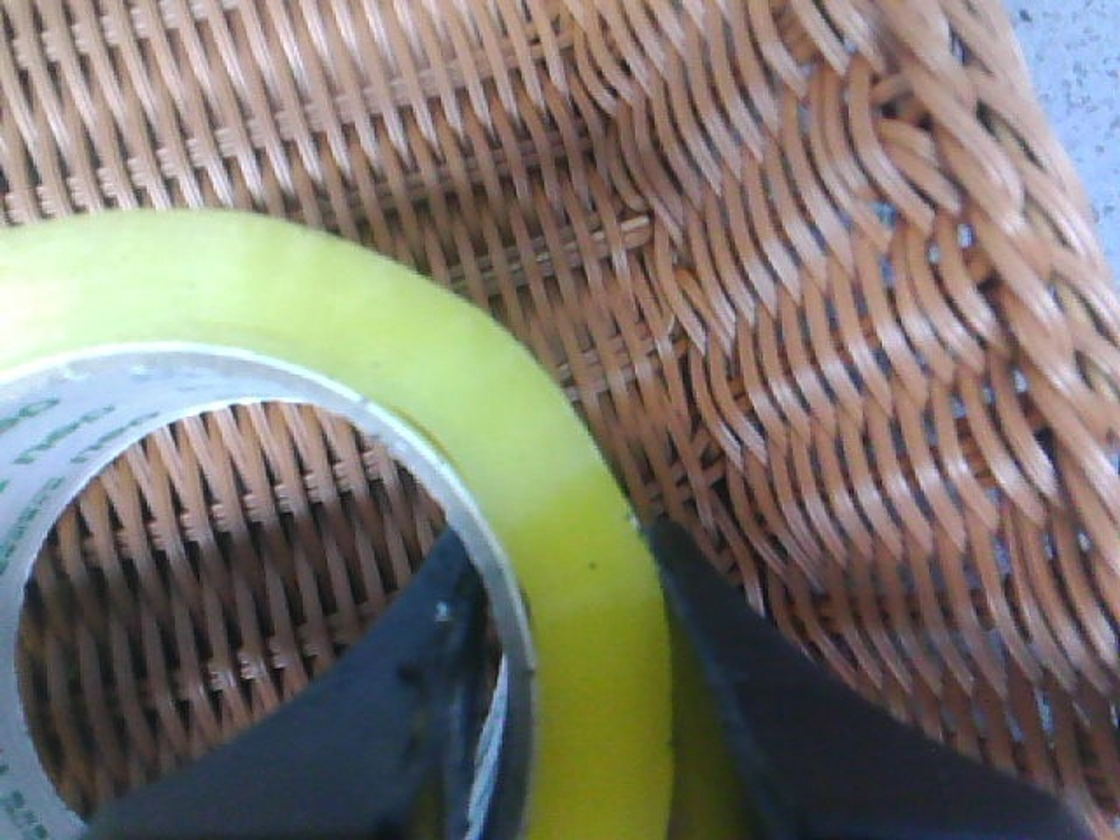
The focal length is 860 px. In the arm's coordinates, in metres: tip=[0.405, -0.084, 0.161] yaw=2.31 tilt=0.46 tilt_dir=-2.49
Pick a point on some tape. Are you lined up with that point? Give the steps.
Tape: pixel (146, 319)
Where the gripper would land: (558, 630)
Gap right in the image: about -0.047 m
Gap up in the image: about 0.036 m
Image right, in the arm's axes = (cos(yaw), sin(yaw)) = (cos(2.31), sin(2.31)) = (-0.674, 0.739)
Image up, in the arm's axes = (-sin(yaw), cos(yaw)) = (-0.739, -0.674)
Move = gap right * image right + gap up * image up = -0.047 * (-0.674, 0.739) + 0.036 * (-0.739, -0.674) = (0.005, -0.059) m
Goal = tip + move = (0.405, -0.084) + (0.005, -0.059) = (0.410, -0.143) m
Length of the move = sqrt(0.005^2 + (-0.059)^2) = 0.059 m
Lined up (within 0.02 m)? 0.059 >= 0.02, so no
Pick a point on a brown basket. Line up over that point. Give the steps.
Brown basket: pixel (783, 231)
Where the gripper would land: (558, 630)
Gap right in the image: about 0.033 m
Gap up in the image: about 0.059 m
Image right, in the arm's axes = (cos(yaw), sin(yaw)) = (cos(2.31), sin(2.31)) = (-0.674, 0.739)
Image up, in the arm's axes = (-sin(yaw), cos(yaw)) = (-0.739, -0.674)
Move = gap right * image right + gap up * image up = 0.033 * (-0.674, 0.739) + 0.059 * (-0.739, -0.674) = (-0.066, -0.015) m
Goal = tip + move = (0.405, -0.084) + (-0.066, -0.015) = (0.339, -0.099) m
Length of the move = sqrt((-0.066)^2 + (-0.015)^2) = 0.068 m
Already lined up (within 0.02 m)? 0.068 >= 0.02, so no
